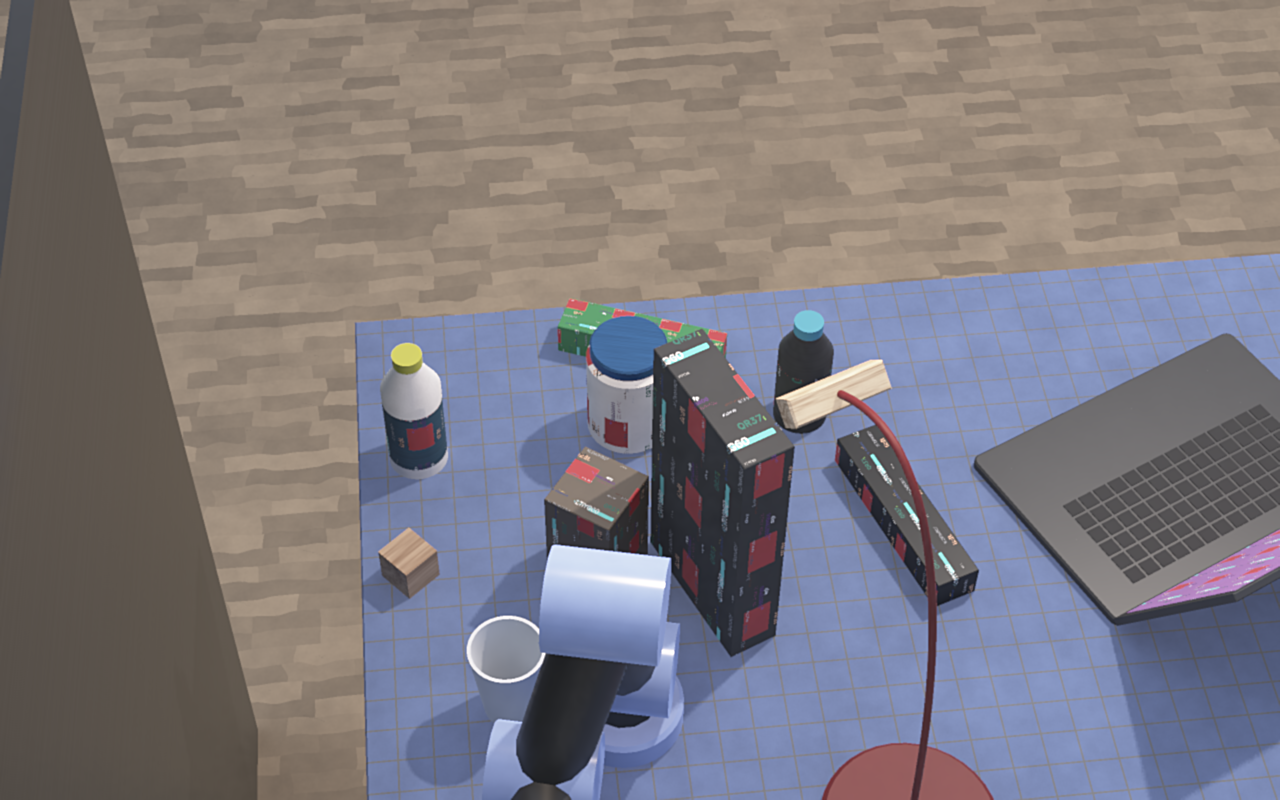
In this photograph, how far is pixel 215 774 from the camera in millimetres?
2470

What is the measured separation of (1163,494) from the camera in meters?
2.117

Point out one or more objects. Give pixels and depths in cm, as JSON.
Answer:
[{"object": "jar", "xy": [622, 383], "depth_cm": 207.6}, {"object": "laptop", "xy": [1157, 485], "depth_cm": 212.5}]

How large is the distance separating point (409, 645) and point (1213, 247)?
1998mm

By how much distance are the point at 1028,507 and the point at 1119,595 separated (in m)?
0.132

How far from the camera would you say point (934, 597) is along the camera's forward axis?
5.402 ft

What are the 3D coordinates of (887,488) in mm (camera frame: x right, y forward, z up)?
(249, 2089, -89)

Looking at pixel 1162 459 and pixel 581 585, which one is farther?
pixel 1162 459

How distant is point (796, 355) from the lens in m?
2.102

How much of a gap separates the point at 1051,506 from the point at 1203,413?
214mm

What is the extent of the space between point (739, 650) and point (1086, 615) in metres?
0.345

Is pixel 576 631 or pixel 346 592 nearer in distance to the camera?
pixel 576 631

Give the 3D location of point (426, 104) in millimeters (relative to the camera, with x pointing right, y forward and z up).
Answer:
(-385, 3750, 533)

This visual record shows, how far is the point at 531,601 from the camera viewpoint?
6.706ft

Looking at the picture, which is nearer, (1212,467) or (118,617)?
(118,617)

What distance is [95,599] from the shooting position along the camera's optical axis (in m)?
1.825

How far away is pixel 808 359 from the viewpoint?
2.100 m

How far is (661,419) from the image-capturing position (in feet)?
6.292
